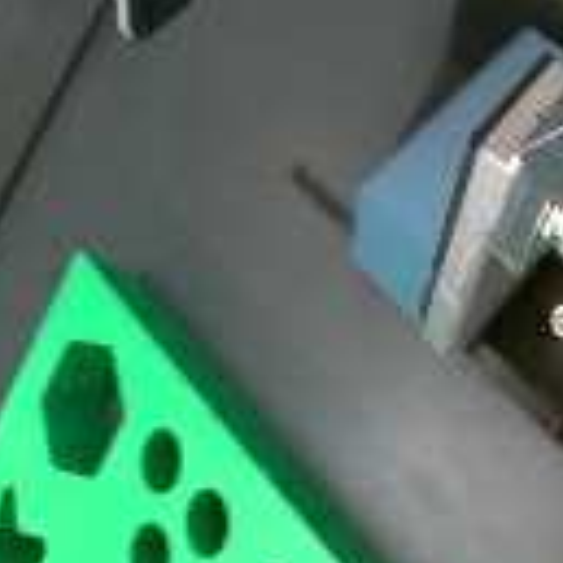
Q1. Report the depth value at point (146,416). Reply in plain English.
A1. Point (146,416) sits about 31cm away.

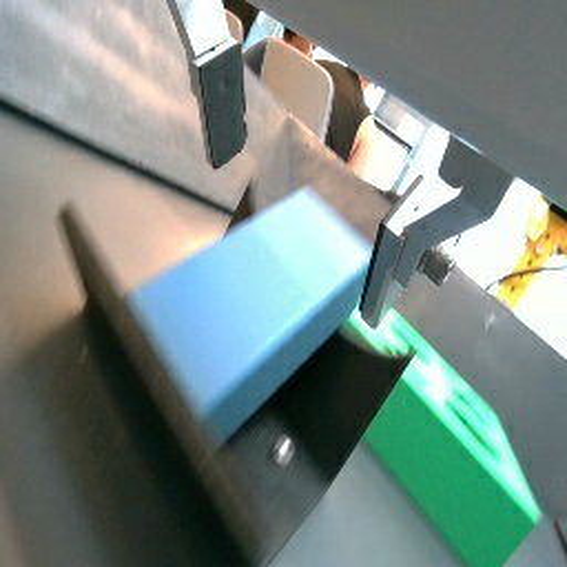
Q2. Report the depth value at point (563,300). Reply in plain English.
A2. Point (563,300) sits about 183cm away.

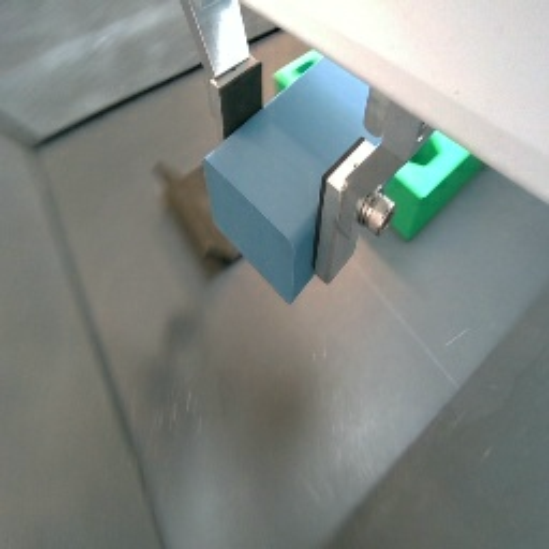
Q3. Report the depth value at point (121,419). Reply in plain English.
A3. Point (121,419) sits about 29cm away.

